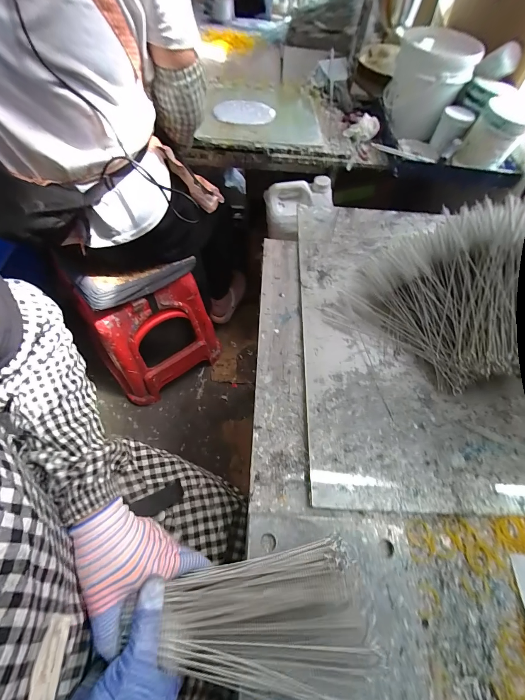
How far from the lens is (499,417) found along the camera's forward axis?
427mm

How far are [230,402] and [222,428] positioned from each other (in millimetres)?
104

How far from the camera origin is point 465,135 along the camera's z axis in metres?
0.690

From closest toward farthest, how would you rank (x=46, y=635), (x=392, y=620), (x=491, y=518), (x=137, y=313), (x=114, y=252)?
(x=46, y=635) < (x=392, y=620) < (x=491, y=518) < (x=114, y=252) < (x=137, y=313)

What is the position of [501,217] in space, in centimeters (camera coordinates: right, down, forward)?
(32.6, -18.0, 40.4)

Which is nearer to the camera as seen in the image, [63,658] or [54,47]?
[63,658]

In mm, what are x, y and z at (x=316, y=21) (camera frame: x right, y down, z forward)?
(162, -983, 889)

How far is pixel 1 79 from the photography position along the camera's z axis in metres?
0.424

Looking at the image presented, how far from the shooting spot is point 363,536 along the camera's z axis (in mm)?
356

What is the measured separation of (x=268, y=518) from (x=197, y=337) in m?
0.760

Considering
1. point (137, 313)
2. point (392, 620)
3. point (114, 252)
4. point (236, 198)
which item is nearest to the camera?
point (392, 620)

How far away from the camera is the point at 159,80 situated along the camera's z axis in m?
0.510

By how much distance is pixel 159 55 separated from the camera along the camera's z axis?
47.4cm

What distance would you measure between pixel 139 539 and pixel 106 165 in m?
0.569

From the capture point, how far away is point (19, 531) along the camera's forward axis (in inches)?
7.39

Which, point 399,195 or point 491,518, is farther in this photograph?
point 399,195

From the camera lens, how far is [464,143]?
27.22 inches

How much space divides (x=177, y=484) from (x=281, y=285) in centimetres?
37.4

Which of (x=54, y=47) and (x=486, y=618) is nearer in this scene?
(x=486, y=618)

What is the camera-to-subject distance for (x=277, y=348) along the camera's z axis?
48.5cm

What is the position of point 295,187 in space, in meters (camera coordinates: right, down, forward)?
(0.086, -0.430, 0.785)

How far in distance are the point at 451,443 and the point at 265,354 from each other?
291 mm

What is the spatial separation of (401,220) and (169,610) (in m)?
0.735
